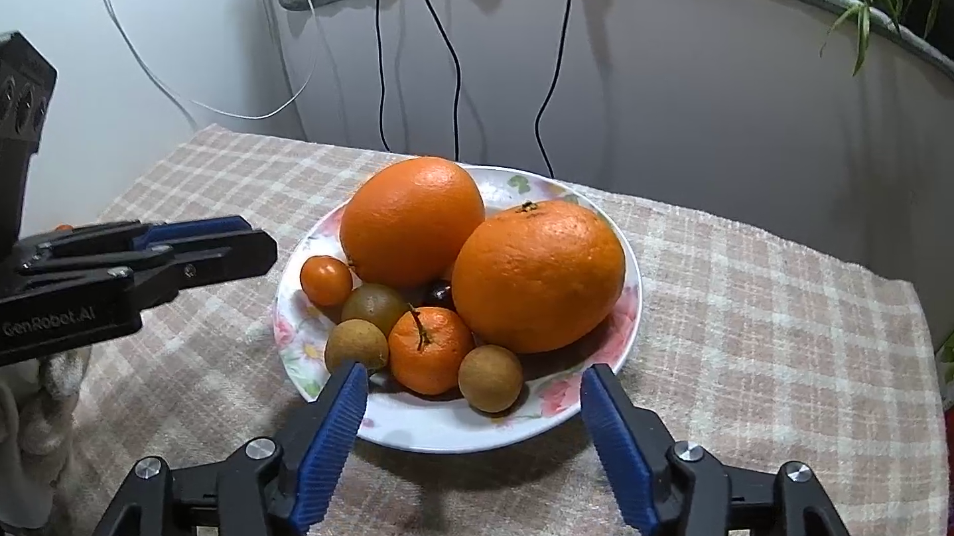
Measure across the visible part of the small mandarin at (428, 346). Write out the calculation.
Physical span ≈ 3.7 cm
Edge pixels: (411, 390), (444, 307)
Span in pixels = √((444 − 411)² + (390 − 307)²) = 89 px
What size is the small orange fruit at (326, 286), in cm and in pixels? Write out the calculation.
Physical span ≈ 2.4 cm
Edge pixels: (326, 256), (326, 306)
Span in pixels = 306 − 256 = 50 px
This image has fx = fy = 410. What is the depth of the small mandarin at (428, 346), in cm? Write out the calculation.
Depth = focal length × physical span / span in pixels = 410 × 3.7 / 89 = 17.0 cm
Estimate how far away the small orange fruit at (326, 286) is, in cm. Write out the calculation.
Depth = focal length × physical span / span in pixels = 410 × 2.4 / 50 = 19.7 cm
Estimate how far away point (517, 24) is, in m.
0.39
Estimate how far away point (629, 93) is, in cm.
38.8
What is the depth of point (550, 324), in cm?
14.8
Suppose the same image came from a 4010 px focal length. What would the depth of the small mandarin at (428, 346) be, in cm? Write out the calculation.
Depth = focal length × physical span / span in pixels = 4010 × 3.7 / 89 = 166.7 cm
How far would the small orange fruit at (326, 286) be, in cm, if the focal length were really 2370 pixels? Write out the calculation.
Depth = focal length × physical span / span in pixels = 2370 × 2.4 / 50 = 113.8 cm
